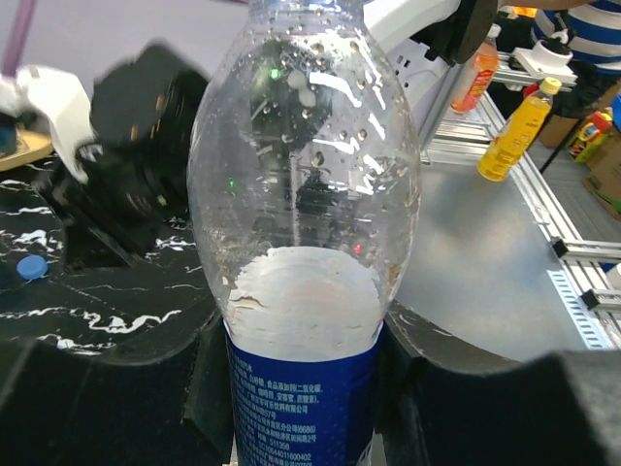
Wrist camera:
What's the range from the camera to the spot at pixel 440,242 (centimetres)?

Roughly 68.8 cm.

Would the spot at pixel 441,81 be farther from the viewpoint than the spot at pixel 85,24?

Yep.

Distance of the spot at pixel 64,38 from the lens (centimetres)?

I'd say 64.2 cm.

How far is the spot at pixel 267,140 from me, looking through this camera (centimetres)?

7.3 cm, roughly.

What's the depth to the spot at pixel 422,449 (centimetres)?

It's roughly 7.2 cm from the lens.

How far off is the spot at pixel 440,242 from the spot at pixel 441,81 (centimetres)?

Estimated: 33.6 cm.

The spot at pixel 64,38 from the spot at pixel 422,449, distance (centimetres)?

About 81.8 cm.

